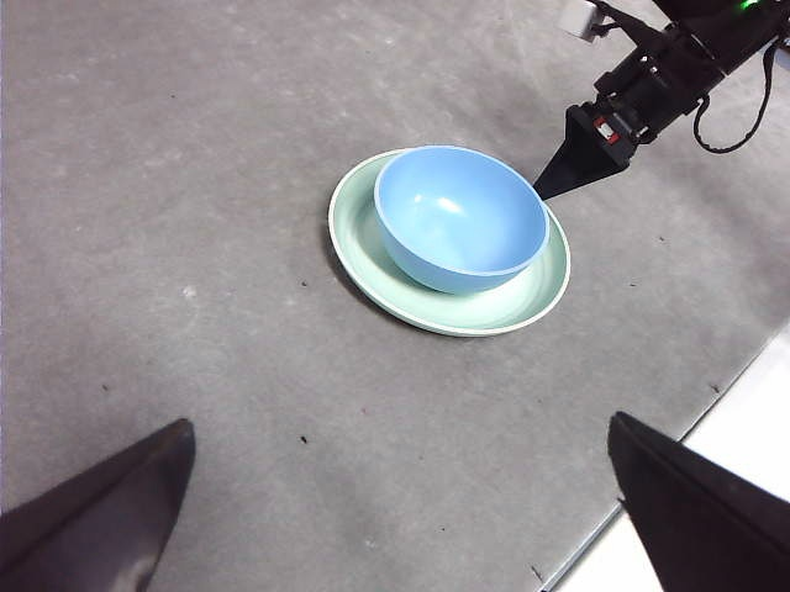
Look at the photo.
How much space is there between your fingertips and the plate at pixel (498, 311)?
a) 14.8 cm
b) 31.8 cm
b
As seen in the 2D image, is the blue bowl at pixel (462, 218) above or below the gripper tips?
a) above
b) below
a
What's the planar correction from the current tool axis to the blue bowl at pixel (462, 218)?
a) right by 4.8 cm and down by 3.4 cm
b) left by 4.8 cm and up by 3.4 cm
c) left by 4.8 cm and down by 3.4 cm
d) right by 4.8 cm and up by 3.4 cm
a
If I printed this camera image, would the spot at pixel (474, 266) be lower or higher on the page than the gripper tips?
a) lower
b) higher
b
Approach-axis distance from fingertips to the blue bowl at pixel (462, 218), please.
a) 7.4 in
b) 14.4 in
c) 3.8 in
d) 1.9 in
b
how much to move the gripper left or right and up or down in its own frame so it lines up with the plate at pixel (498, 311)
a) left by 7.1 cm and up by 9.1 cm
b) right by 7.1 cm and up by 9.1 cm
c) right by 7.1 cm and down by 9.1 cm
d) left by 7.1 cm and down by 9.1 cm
c
